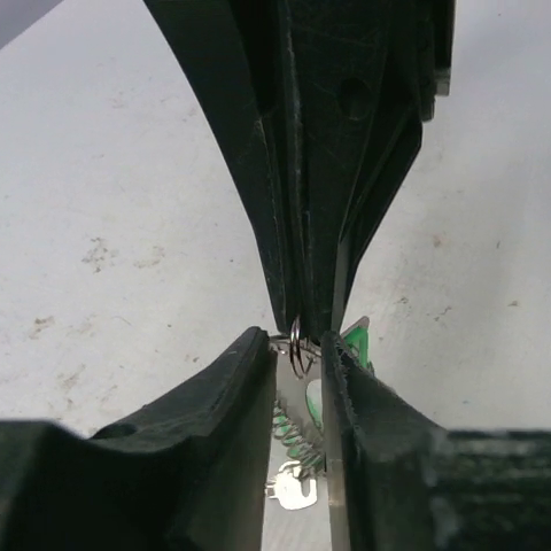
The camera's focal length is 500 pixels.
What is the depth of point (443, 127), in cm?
43.5
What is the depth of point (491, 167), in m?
0.401
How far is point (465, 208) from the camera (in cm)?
37.8
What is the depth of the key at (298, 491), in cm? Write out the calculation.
Real span: about 2.5 cm
Edge pixels: (277, 473), (313, 504)
Span in the image = sqrt((313 - 277)^2 + (504 - 473)^2) = 48 px
Distance = focal length * real span / span in the image = 500 * 2.5 / 48 = 26.0 cm
